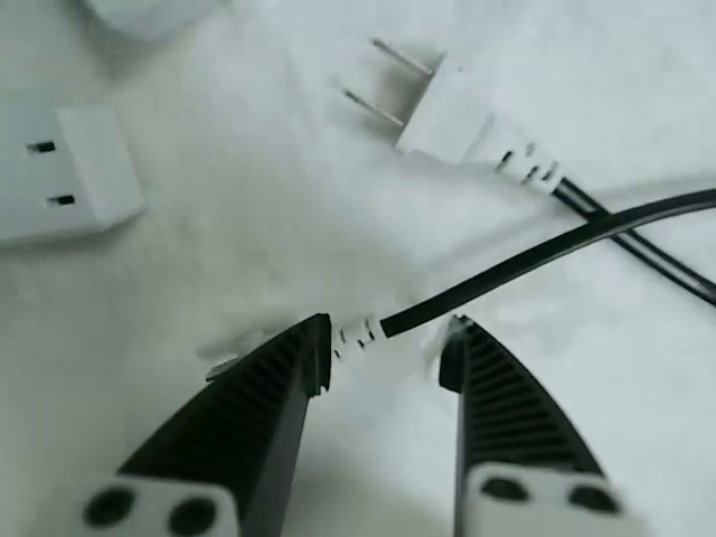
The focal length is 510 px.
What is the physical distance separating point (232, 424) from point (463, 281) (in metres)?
0.072

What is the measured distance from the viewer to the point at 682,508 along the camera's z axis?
6.22 inches

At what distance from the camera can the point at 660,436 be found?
14.9cm

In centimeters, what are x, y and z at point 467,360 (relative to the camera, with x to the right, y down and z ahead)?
(2.5, 2.2, 11.2)

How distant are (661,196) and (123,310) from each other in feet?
0.490

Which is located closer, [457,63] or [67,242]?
[457,63]

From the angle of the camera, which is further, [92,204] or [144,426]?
[144,426]

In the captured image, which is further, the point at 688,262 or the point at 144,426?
the point at 144,426

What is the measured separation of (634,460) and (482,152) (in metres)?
0.105

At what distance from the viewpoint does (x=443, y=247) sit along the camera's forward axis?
0.446ft

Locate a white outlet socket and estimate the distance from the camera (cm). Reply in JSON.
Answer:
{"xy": [67, 172], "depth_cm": 11.2}

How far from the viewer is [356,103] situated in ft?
0.412

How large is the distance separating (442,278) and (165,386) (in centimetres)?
9.2

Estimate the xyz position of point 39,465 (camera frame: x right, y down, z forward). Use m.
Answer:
(-0.106, 0.069, 0.173)

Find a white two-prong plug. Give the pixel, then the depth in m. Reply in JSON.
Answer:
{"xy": [360, 331], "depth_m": 0.146}

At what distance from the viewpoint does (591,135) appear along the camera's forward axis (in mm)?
123

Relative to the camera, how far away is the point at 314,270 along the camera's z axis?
0.141 meters

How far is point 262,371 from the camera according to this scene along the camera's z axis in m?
0.111

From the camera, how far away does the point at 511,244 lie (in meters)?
0.134
